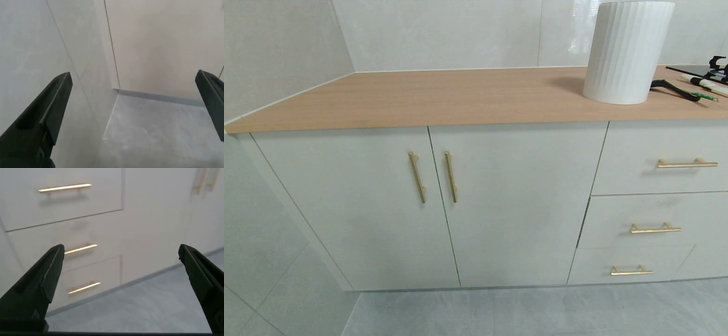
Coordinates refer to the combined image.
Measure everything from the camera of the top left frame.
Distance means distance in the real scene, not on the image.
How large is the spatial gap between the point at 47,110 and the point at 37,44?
11.54 inches

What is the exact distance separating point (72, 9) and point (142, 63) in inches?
11.87

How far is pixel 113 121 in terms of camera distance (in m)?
0.82

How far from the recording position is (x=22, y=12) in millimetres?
310

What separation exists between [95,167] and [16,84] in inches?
20.83

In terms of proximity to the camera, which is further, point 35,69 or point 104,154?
point 104,154

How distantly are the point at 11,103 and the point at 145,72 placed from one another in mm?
457

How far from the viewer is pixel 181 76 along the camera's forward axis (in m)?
0.60

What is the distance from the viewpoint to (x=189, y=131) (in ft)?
2.35

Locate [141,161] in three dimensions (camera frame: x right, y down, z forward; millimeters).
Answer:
(121, 317, 687)

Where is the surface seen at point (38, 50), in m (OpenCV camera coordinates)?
(-0.150, -0.068, 0.356)

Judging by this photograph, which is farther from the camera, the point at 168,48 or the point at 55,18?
the point at 168,48

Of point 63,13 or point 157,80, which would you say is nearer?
point 63,13

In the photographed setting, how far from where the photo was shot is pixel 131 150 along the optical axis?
28.34 inches

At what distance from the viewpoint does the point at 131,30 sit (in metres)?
0.53

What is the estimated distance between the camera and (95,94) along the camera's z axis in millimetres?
628

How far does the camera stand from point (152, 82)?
0.67 metres

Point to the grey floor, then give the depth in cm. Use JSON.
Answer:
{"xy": [164, 129], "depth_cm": 74.2}
